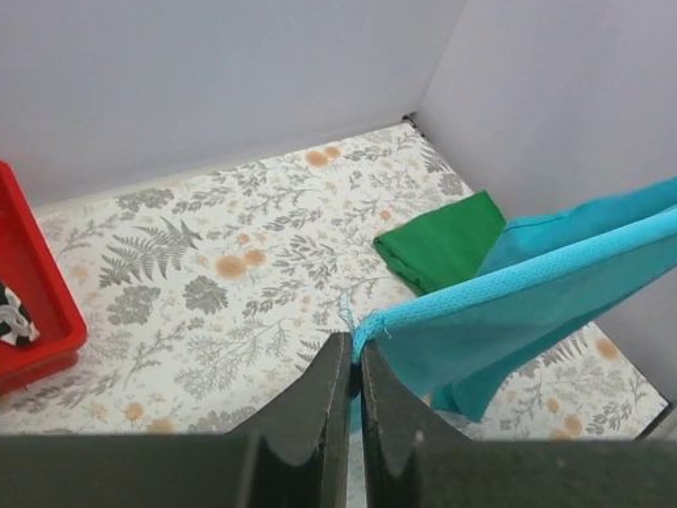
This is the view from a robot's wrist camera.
Input: What's the depth to pixel (49, 23) in inches?
Output: approximately 22.8 in
Input: Check whether pixel (494, 145) lies at a greater depth than pixel (260, 58).
Output: yes
Input: I need to know: is pixel (15, 411) nearer the camera than pixel (344, 191) is?
Output: yes
Input: What's the distance to pixel (614, 424) from the camera position in inches?
Output: approximately 29.3 in
Input: What depth does the camera see pixel (318, 40) at in inches?
Output: approximately 31.7 in
